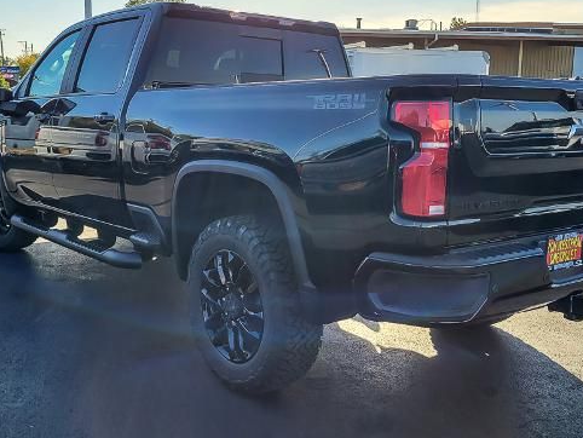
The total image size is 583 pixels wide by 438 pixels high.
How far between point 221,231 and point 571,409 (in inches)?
76.7

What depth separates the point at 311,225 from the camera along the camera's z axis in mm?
2880

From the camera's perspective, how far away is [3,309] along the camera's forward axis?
188 inches

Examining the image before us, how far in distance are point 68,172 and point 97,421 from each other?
215 cm

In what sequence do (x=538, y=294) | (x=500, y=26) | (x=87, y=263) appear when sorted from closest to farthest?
(x=538, y=294) < (x=87, y=263) < (x=500, y=26)

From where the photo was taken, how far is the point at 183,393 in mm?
3434

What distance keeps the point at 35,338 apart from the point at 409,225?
9.03 ft

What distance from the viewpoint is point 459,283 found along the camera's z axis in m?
2.54

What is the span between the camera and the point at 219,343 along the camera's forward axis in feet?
11.7

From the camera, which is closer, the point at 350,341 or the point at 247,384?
the point at 247,384

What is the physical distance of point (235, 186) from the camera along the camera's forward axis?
11.5 feet

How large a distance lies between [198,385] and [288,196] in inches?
48.6

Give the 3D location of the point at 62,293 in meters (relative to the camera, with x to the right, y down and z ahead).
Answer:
(-1.78, 0.58, 5.18)

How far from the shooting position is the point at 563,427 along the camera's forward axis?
10.1ft

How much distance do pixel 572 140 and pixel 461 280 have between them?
946 mm

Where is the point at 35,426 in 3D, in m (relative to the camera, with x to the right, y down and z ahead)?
(-1.18, 0.96, 3.11)

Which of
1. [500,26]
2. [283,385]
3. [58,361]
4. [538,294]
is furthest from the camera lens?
[500,26]

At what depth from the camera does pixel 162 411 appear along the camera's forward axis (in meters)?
3.23

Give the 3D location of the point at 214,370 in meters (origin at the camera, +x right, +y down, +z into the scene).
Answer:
(-0.40, 0.80, 3.51)

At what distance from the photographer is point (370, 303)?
270 centimetres

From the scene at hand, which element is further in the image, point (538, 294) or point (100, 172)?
point (100, 172)

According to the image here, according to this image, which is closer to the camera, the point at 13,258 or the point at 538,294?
the point at 538,294

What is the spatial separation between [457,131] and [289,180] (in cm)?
81
